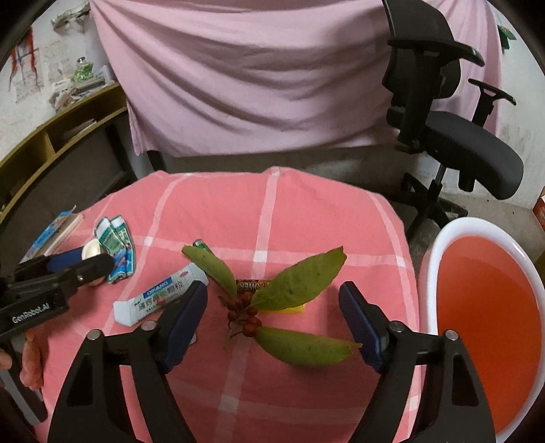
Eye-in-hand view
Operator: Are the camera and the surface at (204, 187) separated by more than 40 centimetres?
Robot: no
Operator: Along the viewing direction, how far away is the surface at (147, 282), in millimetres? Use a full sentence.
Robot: The surface at (147, 282) is at a depth of 139 millimetres.
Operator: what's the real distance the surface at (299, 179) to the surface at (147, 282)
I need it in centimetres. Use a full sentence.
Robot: The Euclidean distance from the surface at (299, 179) to the surface at (147, 282) measures 16.2 centimetres.
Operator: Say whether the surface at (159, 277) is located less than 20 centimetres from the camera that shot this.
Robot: yes
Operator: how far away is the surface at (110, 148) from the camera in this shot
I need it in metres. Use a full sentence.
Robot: Measured from the camera, the surface at (110, 148) is 0.931 metres away.
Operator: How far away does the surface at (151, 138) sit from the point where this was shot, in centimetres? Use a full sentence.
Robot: Looking through the camera, the surface at (151, 138) is about 82.4 centimetres away.
